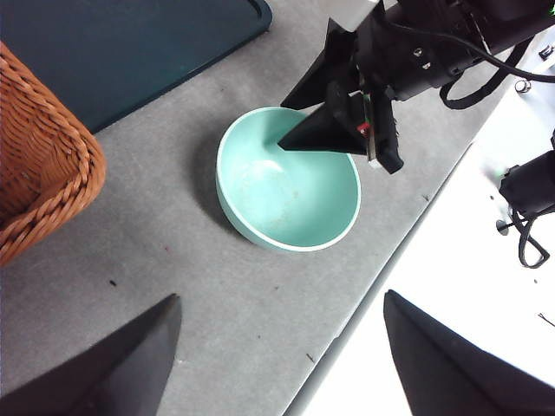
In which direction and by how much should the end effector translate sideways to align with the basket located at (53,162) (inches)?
Close to 5.7 inches left.
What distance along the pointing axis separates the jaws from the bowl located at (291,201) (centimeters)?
Estimated 23.0 centimeters.
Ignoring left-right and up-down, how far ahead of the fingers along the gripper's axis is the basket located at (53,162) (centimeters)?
It's 13.7 centimeters.
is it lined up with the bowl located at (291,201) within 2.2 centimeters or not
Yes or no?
no
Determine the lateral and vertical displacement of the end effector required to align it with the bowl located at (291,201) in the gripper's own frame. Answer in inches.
Move the gripper 0.2 inches right and 1.9 inches down.
